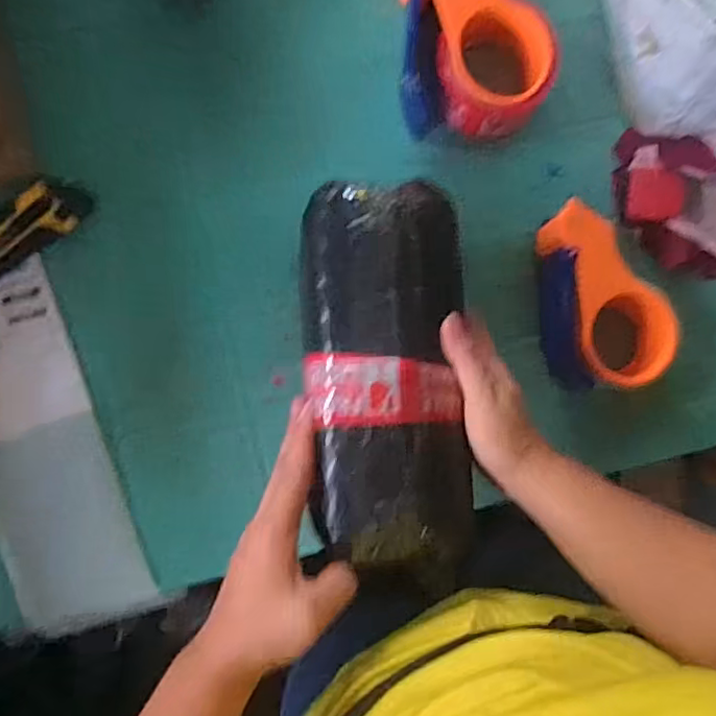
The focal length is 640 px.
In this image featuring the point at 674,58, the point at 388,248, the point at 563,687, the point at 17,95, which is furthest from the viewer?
the point at 17,95

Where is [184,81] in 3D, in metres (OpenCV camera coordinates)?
(-0.138, -0.223, 0.548)

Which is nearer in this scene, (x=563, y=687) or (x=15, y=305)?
(x=563, y=687)

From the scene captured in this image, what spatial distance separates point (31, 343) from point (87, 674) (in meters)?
0.55

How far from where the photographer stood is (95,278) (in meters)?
0.54

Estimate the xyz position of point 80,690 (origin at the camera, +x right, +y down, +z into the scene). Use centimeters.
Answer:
(-35.8, 43.5, 84.8)

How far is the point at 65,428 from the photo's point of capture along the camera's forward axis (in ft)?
1.74

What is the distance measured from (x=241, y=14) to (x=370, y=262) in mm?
280

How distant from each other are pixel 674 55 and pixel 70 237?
0.48 m

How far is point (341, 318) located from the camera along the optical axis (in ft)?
1.35

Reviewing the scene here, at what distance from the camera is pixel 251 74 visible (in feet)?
1.82

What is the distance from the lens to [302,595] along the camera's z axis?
0.36 m

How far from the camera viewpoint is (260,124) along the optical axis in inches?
21.84

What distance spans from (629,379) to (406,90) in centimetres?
30.5

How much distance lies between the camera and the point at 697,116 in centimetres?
50.1

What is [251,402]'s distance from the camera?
541mm

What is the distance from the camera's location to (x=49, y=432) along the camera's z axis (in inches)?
20.68

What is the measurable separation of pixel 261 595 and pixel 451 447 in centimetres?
14.6

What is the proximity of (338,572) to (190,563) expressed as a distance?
0.20m

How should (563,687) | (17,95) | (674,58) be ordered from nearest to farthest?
(563,687), (674,58), (17,95)

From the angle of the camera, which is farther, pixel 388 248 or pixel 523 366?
pixel 523 366

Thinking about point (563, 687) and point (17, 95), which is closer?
point (563, 687)

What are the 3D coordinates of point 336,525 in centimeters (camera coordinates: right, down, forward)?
(-1.3, 10.5, 39.5)
